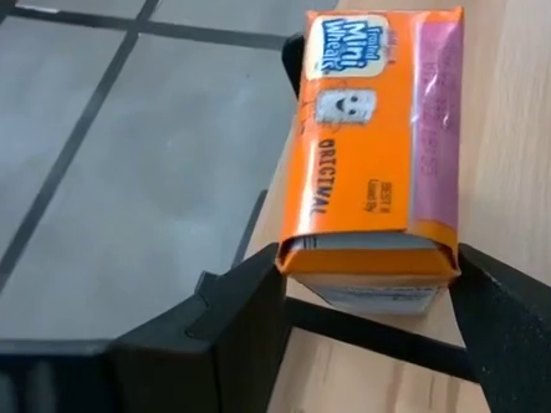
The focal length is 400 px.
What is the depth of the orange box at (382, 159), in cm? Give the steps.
Actual size ~ 3.4 cm
Edges: (291, 158), (457, 161)
Size in pixels = sqrt((457 - 291)**2 + (161 - 158)**2) = 166 px
Distance = focal length * actual size / size in pixels = 400 * 3.4 / 166 = 8.2 cm
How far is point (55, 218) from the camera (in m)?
1.49
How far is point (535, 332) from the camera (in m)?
0.07
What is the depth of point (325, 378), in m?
0.32
